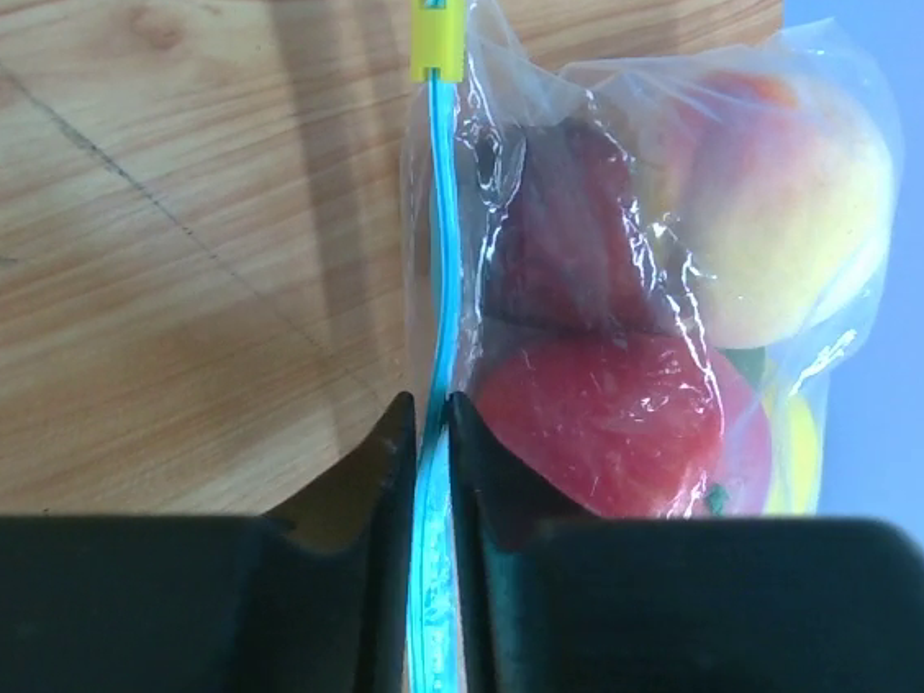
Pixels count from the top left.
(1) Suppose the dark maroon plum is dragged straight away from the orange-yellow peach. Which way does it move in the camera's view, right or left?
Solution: left
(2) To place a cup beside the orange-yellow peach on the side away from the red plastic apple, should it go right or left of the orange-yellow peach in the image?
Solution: right
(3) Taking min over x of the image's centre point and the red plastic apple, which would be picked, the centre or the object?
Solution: the centre
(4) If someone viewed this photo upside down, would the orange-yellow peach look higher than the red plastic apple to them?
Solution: no
